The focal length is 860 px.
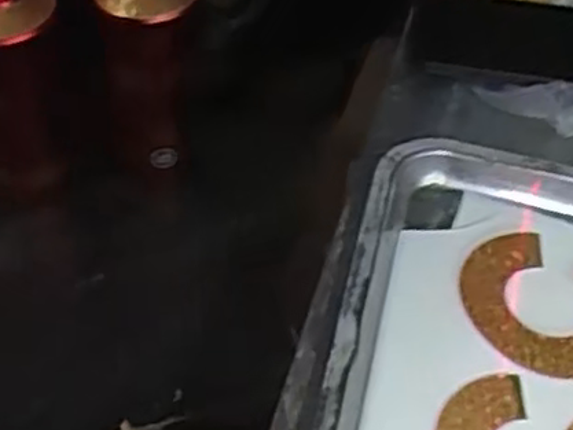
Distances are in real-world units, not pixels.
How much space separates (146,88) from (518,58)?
10.31 inches

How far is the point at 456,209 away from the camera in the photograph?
485 mm

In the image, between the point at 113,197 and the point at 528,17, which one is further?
the point at 113,197

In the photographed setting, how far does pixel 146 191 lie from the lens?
695mm

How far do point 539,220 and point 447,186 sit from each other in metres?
0.051

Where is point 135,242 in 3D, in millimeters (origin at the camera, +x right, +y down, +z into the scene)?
(-128, 23, 716)

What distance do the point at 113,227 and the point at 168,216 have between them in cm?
4.9

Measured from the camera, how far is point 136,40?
595 mm

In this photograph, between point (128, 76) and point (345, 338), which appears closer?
point (345, 338)

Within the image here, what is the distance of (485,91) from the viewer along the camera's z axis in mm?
542

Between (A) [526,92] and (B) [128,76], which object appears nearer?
(A) [526,92]

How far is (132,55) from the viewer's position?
0.605 m

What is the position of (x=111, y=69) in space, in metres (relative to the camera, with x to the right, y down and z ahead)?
(-0.129, -0.108, 0.620)

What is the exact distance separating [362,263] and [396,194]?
58 mm

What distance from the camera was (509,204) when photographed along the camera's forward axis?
0.488 meters

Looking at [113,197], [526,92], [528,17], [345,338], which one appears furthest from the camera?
[113,197]

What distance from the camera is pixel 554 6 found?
0.603m

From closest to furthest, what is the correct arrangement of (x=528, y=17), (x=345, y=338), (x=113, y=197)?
(x=345, y=338), (x=528, y=17), (x=113, y=197)

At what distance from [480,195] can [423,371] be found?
0.125 metres

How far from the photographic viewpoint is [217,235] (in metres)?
0.709

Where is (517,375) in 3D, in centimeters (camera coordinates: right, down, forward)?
(10.6, 7.5, 42.0)

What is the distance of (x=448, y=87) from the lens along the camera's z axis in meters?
0.543

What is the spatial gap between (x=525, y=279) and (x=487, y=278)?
20 mm
